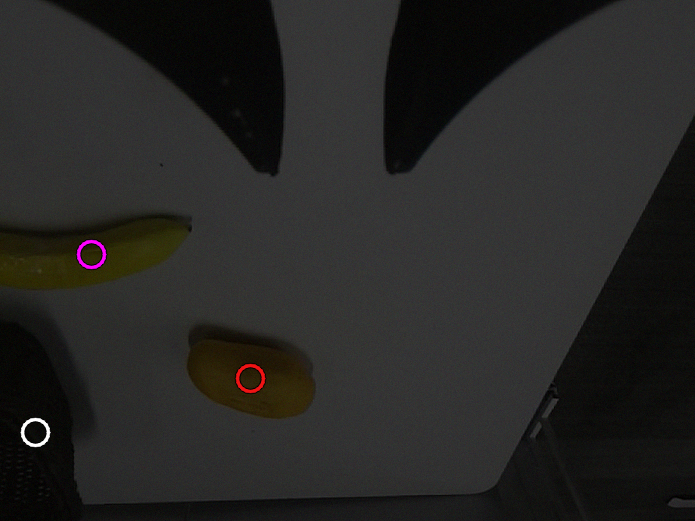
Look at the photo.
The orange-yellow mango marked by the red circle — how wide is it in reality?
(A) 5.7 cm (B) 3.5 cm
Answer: (A) 5.7 cm
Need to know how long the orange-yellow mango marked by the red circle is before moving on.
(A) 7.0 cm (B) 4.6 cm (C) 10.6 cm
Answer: (C) 10.6 cm
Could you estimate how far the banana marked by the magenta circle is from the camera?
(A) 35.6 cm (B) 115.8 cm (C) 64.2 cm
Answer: (A) 35.6 cm
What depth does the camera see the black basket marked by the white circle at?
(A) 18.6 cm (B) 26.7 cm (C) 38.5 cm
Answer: (C) 38.5 cm
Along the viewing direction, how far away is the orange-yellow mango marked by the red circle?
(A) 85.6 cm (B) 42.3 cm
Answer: (B) 42.3 cm
